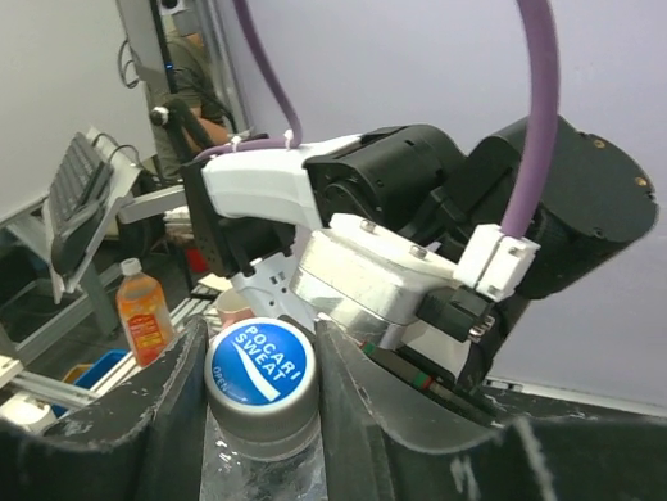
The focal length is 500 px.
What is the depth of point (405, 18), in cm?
58.2
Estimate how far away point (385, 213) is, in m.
0.27
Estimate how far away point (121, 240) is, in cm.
257.8
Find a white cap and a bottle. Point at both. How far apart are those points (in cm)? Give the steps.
White cap: pixel (131, 266), depth ≈ 85.6 cm
Bottle: pixel (140, 296), depth ≈ 85.6 cm
Gap across the image ≈ 5.3 cm
Depth gap = 85.6 - 85.6 = 0.0 cm
Total distance = √(gap across the image² + depth gap²) = √(5.3² + 0.0²) = 5.3 cm
